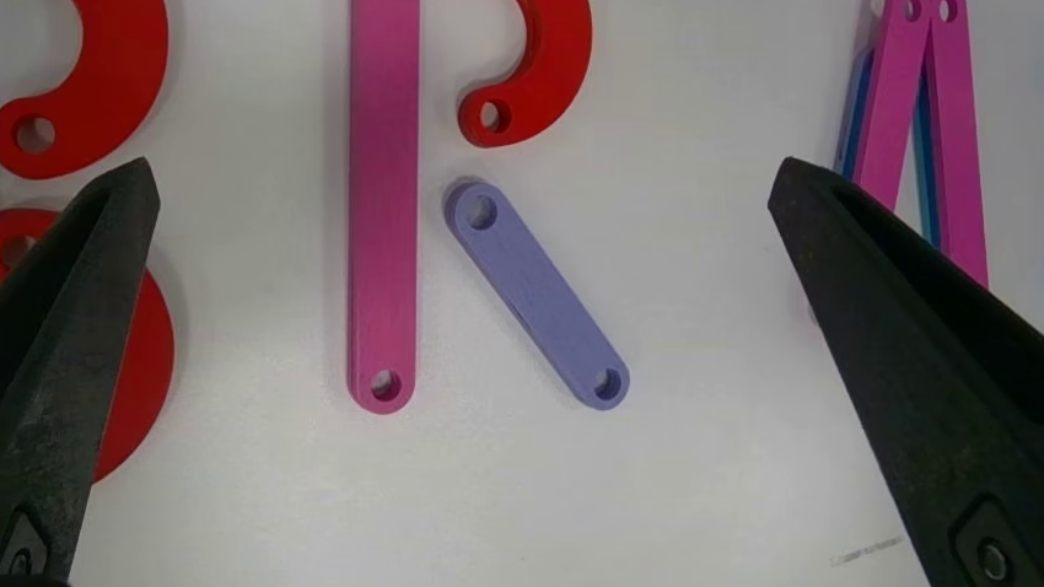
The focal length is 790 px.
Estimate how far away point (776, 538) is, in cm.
28.8
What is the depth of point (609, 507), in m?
0.26
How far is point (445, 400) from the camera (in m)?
0.24
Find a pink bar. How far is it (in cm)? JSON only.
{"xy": [386, 6], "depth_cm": 21.9}
